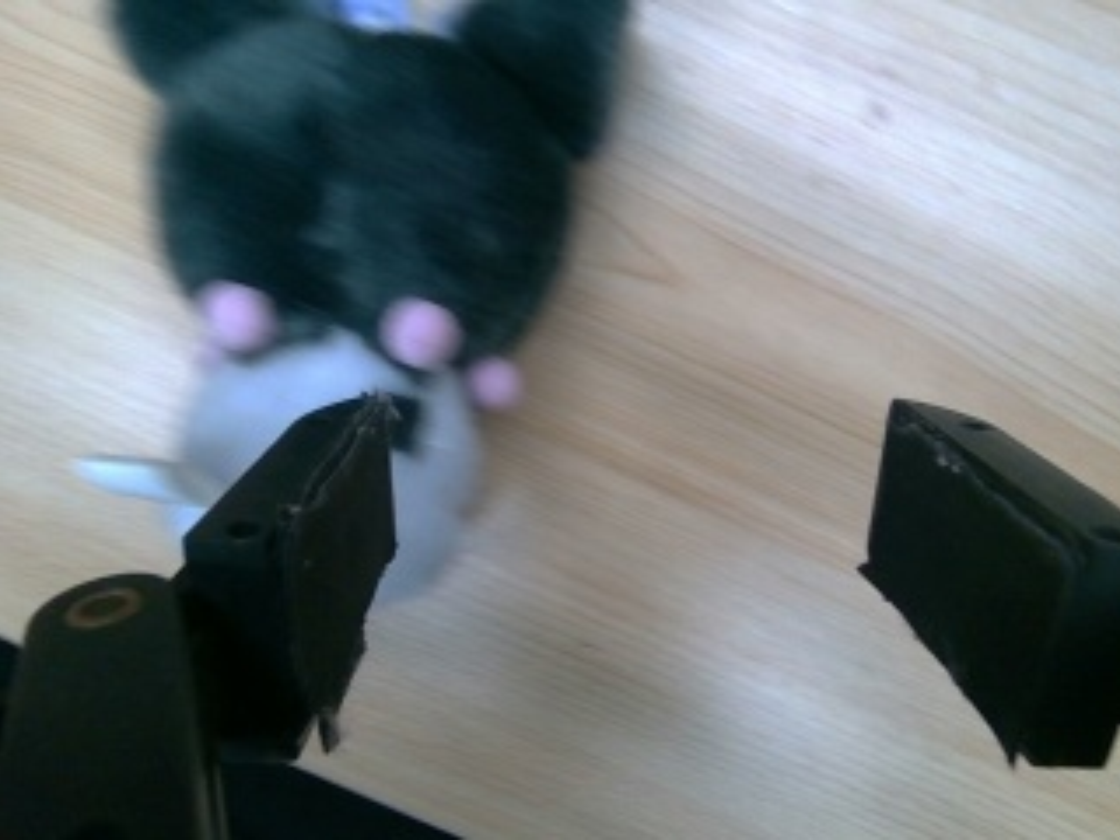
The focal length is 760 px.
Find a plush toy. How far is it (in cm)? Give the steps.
Pixel: (372, 145)
Edges: (159, 203), (568, 203)
Size in pixels = 568 - 159 = 409 px
Physical size: about 6.6 cm
Distance = focal length * physical size / size in pixels = 760 * 6.6 / 409 = 12.3 cm
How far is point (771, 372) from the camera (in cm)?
16.2
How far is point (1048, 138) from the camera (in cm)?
15.5
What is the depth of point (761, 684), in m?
0.169
